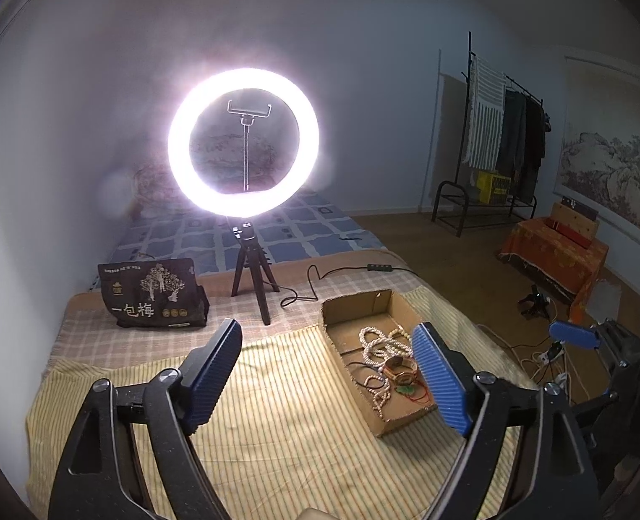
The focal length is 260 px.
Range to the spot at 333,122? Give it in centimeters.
Around 163.4 cm.
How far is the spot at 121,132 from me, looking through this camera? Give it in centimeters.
Close to 79.6 cm.
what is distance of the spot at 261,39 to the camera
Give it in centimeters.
Roughly 115.3 cm from the viewpoint.
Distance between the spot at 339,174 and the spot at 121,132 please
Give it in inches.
Just about 58.7 in.
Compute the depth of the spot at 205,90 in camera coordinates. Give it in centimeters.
Roughly 29.6 cm from the viewpoint.
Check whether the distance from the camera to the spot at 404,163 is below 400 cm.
yes
